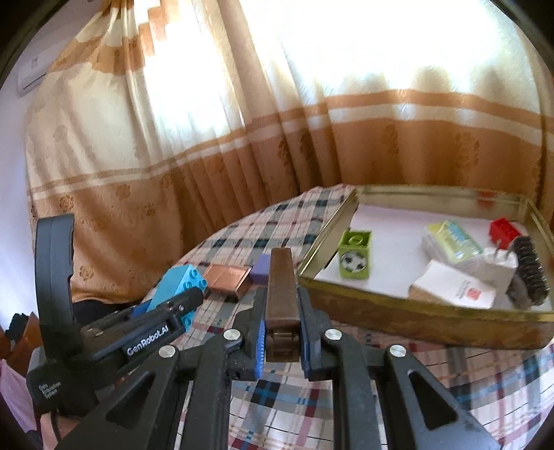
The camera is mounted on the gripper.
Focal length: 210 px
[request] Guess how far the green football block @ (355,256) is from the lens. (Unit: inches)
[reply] Around 8.0 in.
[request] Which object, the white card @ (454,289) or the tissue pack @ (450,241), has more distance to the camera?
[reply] The tissue pack.
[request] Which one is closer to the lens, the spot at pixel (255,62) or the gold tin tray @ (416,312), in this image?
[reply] The gold tin tray @ (416,312).
